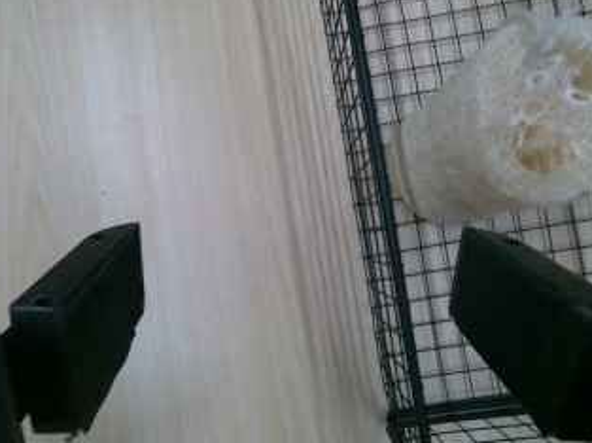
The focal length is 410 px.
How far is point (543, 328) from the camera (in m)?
0.069
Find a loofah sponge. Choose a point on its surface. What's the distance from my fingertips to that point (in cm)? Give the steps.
Where the fingertips would meet: pixel (289, 239), depth ≈ 11.2 cm
Loofah sponge: pixel (511, 144), depth ≈ 13.1 cm
Ahead = object depth - fingertip depth = 13.1 - 11.2 = 1.9 cm
Right of the fingertips ≈ 7.3 cm
Down from the fingertips ≈ -2.9 cm
Total distance = √(ahead² + right² + down²) = √(1.9² + 7.3² + (-2.9)²) = 8.1 cm
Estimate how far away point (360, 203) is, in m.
0.215
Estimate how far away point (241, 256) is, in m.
0.218
